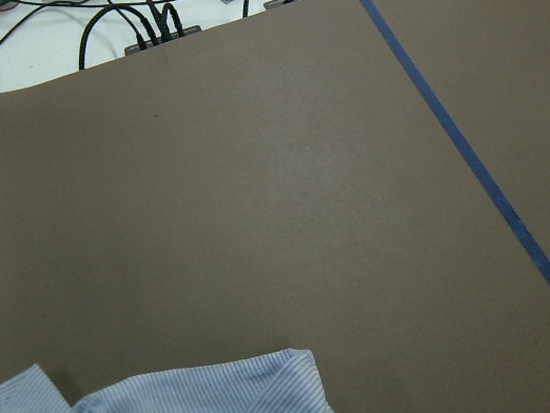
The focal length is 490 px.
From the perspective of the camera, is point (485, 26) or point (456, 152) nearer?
point (456, 152)

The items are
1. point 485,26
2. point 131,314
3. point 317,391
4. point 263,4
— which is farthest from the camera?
point 263,4

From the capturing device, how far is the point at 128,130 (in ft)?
1.316

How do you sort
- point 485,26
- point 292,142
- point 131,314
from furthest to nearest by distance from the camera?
1. point 485,26
2. point 292,142
3. point 131,314

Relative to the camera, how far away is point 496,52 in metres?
0.407

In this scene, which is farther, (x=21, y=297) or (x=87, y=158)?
(x=87, y=158)

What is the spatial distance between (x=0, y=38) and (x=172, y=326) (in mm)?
510

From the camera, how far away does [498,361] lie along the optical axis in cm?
29.6

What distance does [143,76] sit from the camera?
0.428 metres

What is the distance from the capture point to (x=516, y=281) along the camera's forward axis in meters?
0.317

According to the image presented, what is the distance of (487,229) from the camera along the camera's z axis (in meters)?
0.335

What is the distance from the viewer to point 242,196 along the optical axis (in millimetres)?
363

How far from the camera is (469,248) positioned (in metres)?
0.330

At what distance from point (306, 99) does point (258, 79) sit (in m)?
0.047

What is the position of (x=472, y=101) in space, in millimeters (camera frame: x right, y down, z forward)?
(158, -84, 386)

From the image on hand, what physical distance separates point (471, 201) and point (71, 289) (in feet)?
0.944

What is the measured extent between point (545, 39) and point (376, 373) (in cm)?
31.7

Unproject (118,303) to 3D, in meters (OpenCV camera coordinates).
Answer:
(-0.106, 0.066, 0.334)

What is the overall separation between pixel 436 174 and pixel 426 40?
13.6 centimetres

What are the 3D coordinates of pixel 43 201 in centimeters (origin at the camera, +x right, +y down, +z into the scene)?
(-17.7, -0.4, 37.5)

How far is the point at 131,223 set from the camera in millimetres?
361

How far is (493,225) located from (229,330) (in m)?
0.193

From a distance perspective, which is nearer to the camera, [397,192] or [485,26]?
[397,192]
